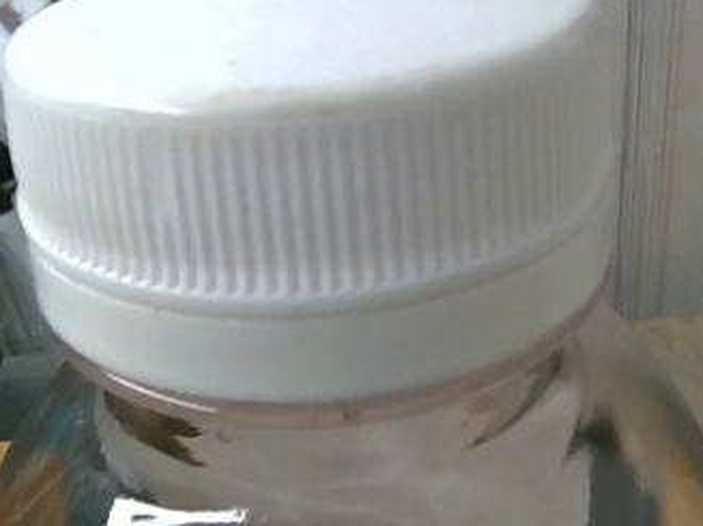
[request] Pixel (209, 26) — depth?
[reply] I'd say 8.2 centimetres.
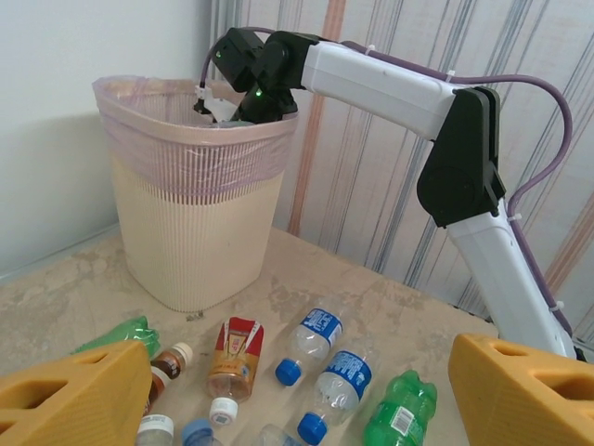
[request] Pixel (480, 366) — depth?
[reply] I'd say 7.9 centimetres.
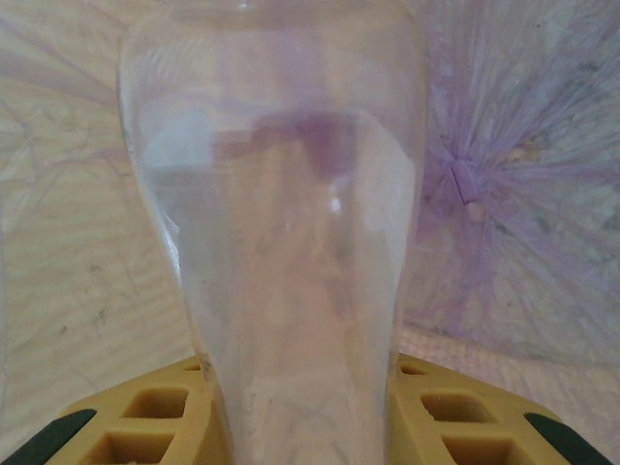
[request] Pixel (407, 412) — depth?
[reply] I'd say 6.3 centimetres.
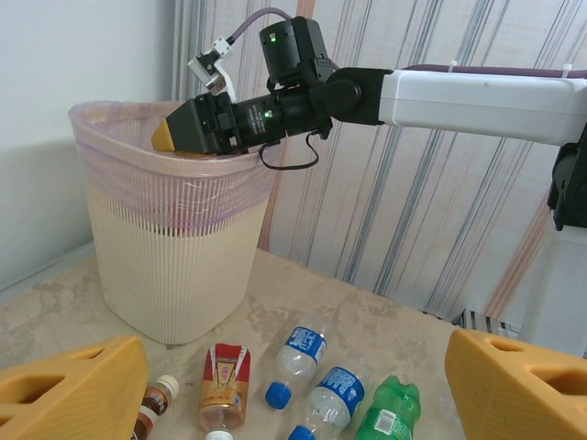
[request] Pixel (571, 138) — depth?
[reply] I'd say 31.2 centimetres.
